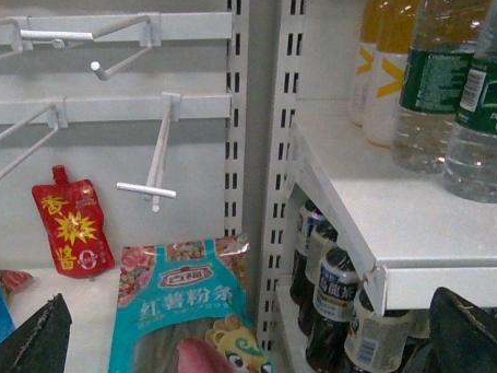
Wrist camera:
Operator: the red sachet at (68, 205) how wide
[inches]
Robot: 3.6 inches
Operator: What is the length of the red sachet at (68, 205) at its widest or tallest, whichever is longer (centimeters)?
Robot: 17.9 centimeters
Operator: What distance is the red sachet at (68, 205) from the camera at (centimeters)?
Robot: 64.7 centimeters
